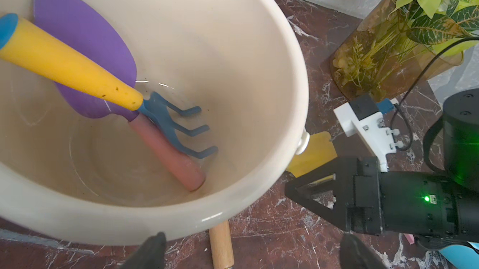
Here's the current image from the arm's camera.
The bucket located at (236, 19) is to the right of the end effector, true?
No.
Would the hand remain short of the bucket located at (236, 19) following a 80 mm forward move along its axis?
Yes.
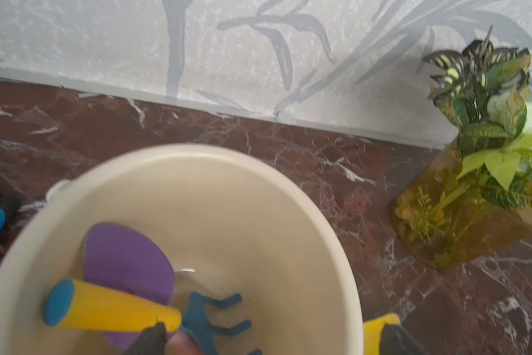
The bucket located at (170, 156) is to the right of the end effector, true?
No.
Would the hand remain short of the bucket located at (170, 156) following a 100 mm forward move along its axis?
Yes.
